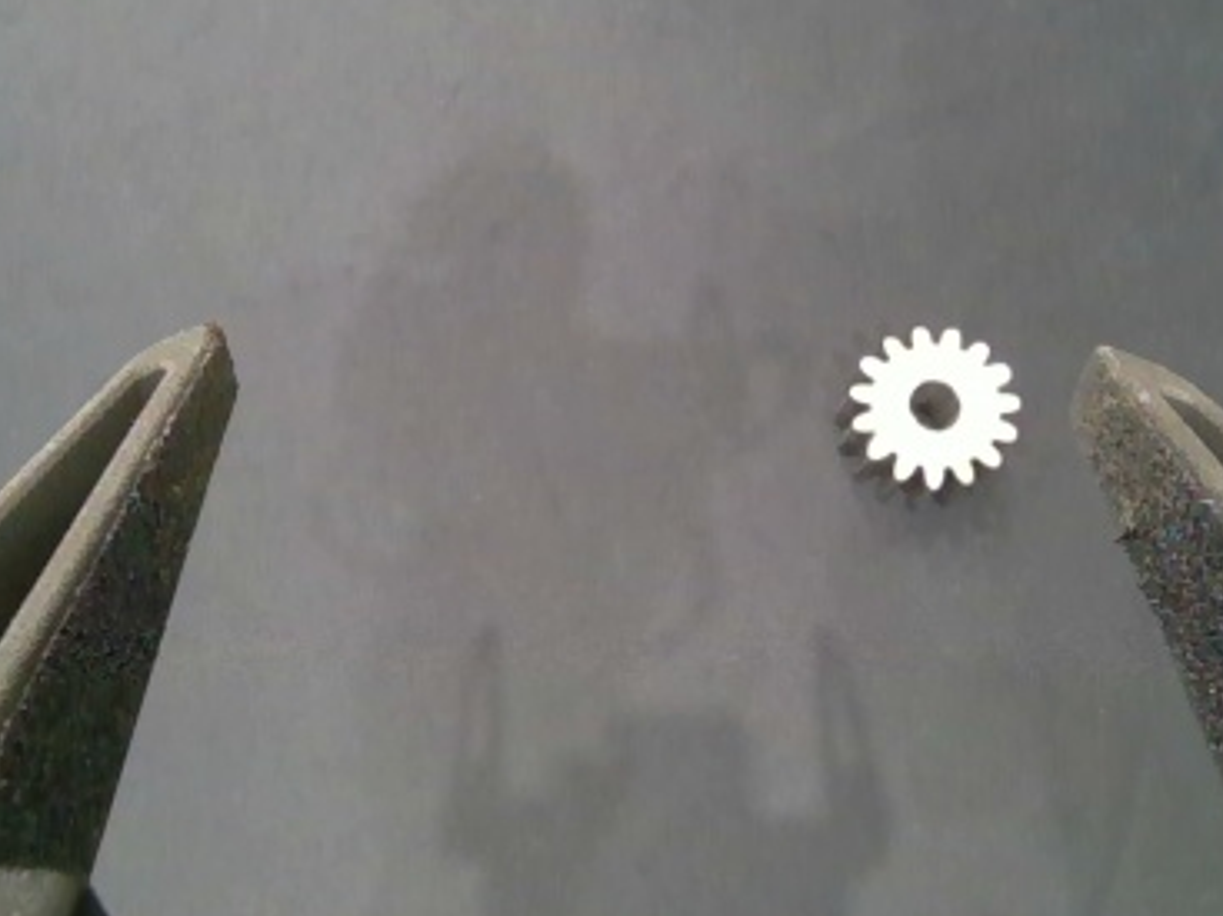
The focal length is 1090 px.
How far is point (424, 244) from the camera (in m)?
0.379
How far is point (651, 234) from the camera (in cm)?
37.4
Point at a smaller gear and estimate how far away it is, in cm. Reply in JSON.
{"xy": [934, 428], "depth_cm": 34.5}
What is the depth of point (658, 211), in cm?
37.6
